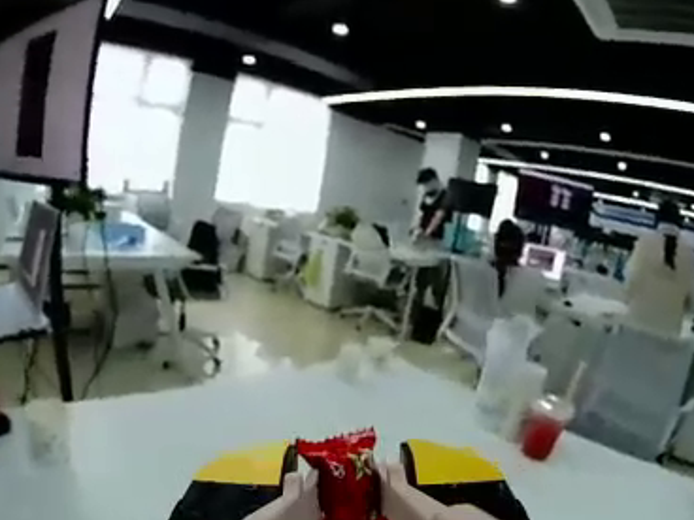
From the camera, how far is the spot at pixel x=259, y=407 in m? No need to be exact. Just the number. 0.8
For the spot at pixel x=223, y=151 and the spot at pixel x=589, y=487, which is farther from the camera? spot at pixel x=223, y=151
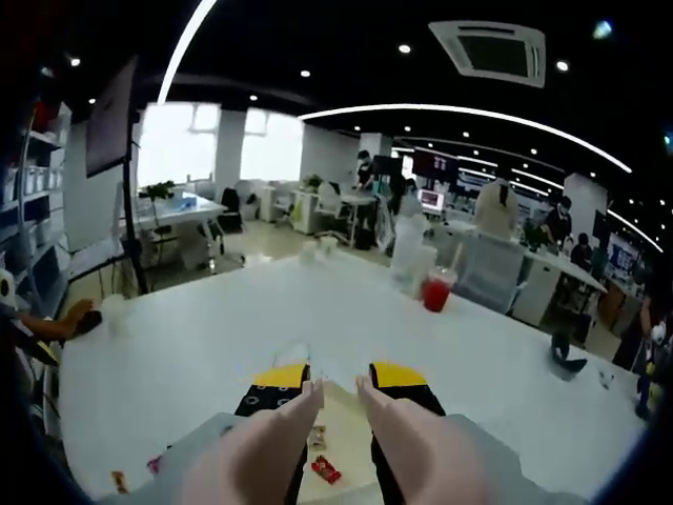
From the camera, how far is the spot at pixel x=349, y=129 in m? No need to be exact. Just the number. 5.7
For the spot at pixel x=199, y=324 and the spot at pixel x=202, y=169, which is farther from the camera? spot at pixel x=202, y=169
